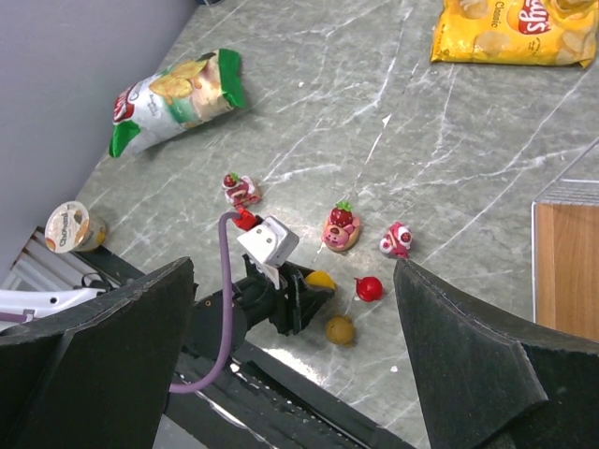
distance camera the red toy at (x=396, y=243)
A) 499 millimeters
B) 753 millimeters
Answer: A
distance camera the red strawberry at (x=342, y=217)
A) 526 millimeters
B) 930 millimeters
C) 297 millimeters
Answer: A
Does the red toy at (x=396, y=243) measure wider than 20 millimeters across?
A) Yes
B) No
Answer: A
